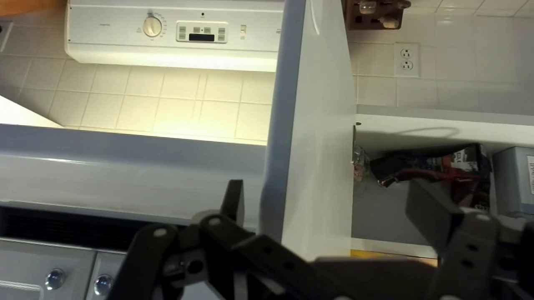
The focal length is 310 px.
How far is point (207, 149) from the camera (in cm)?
34.8
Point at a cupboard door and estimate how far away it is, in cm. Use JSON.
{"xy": [316, 133], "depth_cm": 22.0}
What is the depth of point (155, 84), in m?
0.90
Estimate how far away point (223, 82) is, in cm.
88.9
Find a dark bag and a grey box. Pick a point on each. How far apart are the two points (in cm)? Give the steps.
Dark bag: pixel (437, 171), depth ≈ 65.6 cm
Grey box: pixel (515, 183), depth ≈ 61.3 cm
Difference across the image ≈ 13.3 cm
Depth difference = 65.6 − 61.3 = 4.3 cm
Straight-line distance = √(difference across the image² + depth difference²) = √(13.3² + 4.3²) = 14.0 cm
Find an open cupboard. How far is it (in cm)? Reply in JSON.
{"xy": [479, 129], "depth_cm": 55.6}
